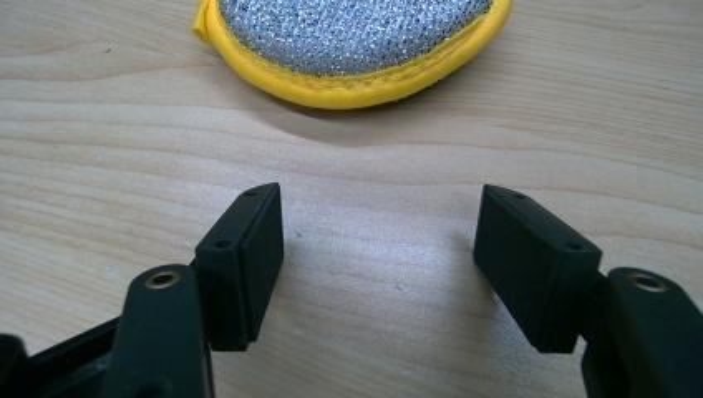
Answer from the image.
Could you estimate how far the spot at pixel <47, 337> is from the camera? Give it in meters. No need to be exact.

0.10 m

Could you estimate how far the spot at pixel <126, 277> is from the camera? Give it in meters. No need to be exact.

0.11 m

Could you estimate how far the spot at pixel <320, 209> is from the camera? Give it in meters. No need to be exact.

0.12 m

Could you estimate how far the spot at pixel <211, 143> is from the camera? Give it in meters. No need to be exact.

0.13 m

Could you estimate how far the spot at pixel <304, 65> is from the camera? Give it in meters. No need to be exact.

0.11 m

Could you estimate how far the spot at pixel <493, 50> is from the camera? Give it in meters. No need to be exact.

0.15 m

